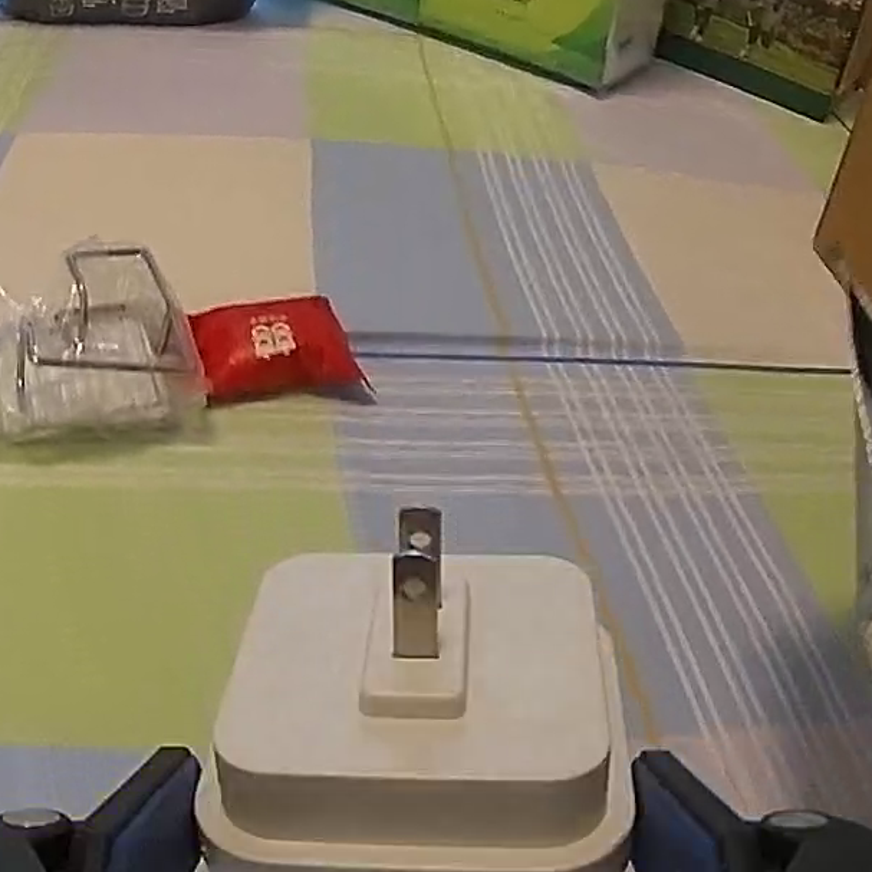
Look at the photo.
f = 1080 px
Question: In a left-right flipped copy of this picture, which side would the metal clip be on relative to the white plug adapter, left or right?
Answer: Right.

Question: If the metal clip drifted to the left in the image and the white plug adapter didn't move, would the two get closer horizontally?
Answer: No.

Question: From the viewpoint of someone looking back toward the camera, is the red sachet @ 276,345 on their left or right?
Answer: Right.

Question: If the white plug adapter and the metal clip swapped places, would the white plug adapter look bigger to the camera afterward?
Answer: No.

